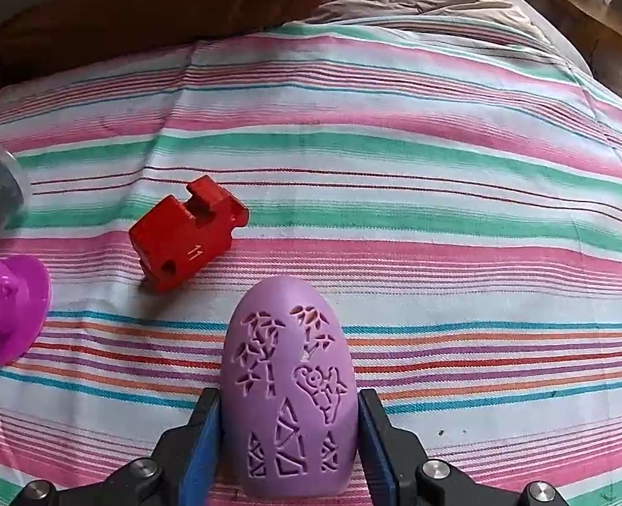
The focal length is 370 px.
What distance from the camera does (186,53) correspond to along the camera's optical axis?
0.771 ft

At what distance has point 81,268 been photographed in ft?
0.470

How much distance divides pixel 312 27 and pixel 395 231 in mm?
199

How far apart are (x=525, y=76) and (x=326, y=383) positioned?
0.989 feet

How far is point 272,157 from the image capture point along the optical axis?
0.587 ft

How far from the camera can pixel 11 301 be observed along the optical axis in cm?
11.9

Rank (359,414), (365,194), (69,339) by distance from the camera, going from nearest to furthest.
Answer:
(359,414), (69,339), (365,194)

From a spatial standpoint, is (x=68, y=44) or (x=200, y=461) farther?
(x=68, y=44)

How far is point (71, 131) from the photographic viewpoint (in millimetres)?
193

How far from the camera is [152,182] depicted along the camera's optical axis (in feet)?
0.552

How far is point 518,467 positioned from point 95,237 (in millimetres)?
209

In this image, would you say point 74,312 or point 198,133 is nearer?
point 74,312

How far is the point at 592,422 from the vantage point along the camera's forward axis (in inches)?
4.60

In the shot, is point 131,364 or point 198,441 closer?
point 198,441

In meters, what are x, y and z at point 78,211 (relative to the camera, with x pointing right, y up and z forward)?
(-0.117, 0.025, 0.160)

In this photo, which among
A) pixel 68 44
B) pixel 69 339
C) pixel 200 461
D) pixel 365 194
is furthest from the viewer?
pixel 68 44

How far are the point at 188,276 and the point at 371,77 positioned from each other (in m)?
0.173

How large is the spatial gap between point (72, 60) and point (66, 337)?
0.814 ft

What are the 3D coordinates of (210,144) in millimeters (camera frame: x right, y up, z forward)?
(-51, 58, 183)

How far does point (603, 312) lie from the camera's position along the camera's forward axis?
145 mm

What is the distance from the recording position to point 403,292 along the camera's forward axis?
0.146 metres

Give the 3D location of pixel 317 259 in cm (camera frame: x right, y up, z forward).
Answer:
(0.3, -0.3, 15.2)

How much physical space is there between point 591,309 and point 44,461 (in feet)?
0.844
